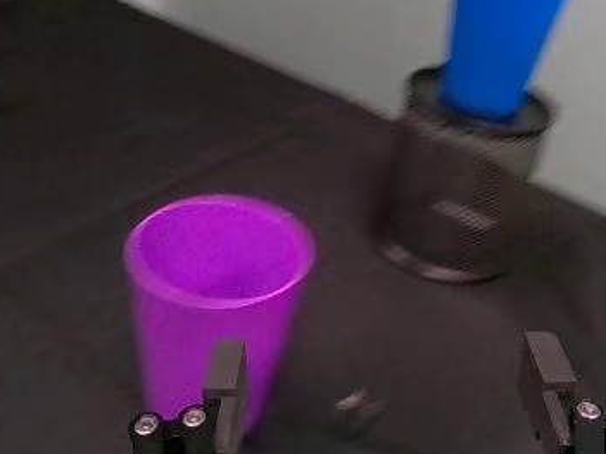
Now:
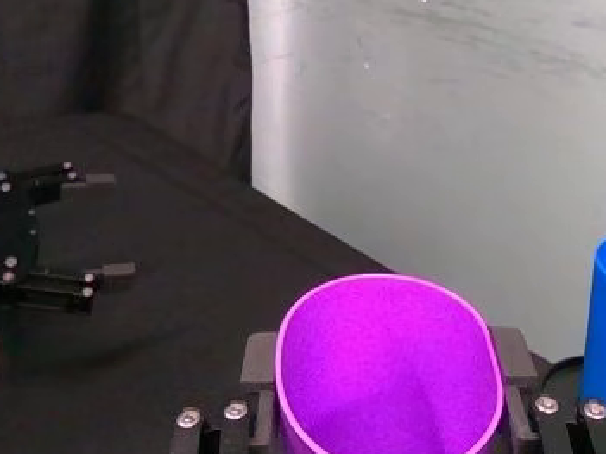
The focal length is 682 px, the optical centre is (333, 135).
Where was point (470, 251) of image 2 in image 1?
[338, 86]
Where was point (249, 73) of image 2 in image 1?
out of view
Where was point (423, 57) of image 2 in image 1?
out of view
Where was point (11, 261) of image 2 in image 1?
out of view
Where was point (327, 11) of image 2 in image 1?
out of view
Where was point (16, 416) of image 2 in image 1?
out of view
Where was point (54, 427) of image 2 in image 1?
out of view
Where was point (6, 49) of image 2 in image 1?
out of view
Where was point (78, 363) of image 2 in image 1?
out of view
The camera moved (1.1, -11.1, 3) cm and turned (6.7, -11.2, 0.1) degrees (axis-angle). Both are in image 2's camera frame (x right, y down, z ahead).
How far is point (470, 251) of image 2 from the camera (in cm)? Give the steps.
In image 1: (338, 86)
Lens distortion: small
With the camera's turn undone = (338, 86) rotated by (-6.7, 11.2, -0.1) degrees = (473, 166)
Parallax in y = 166 - 251 = -85 px
Pixels from centre = 166 - 135 = 31 px
Depth = (focal length * move down - pixels from centre * move ahead) / parallax = (682 * (-11.1) - 31 * 3) / (-85) = (-7570.2 - 93) / (-85) = -7663.2 / (-85) = 90.2 cm
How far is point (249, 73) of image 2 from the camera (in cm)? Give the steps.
In image 1: out of view, so can't triangulate
Estimated depth ~ 103.0 cm
